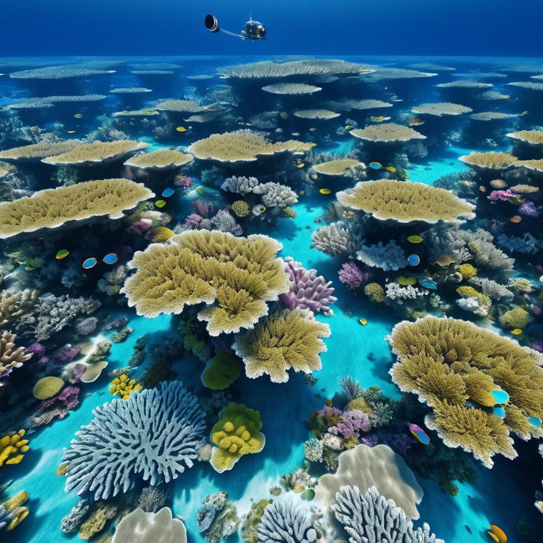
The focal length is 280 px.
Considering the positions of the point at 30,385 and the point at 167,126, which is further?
the point at 167,126

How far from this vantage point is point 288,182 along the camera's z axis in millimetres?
10466

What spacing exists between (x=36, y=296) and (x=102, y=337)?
1491mm

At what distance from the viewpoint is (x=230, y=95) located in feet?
62.4

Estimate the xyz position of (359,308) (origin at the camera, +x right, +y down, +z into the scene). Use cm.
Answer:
(206, 84, 664)

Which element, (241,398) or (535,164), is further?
(535,164)

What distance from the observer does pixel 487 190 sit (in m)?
8.89

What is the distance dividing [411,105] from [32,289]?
24.6m

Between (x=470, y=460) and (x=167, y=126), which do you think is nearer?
(x=470, y=460)

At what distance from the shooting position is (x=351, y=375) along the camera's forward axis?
538cm

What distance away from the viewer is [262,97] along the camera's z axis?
15.4 m

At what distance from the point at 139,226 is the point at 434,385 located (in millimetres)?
7153

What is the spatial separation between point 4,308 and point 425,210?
8796 mm

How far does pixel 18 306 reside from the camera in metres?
5.61

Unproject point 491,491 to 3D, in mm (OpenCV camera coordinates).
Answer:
(3188, 3182, 4145)

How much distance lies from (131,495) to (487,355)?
570 centimetres

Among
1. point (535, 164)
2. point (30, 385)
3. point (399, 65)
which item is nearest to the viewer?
point (30, 385)

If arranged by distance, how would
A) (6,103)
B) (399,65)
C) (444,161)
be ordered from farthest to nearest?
(399,65) > (6,103) > (444,161)

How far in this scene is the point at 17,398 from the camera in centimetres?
497

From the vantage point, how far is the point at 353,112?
1614 centimetres

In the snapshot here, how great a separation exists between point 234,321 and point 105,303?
4.02 m

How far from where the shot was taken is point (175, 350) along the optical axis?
18.2 feet

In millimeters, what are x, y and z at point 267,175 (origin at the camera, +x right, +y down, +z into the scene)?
(-112, -3340, 9742)
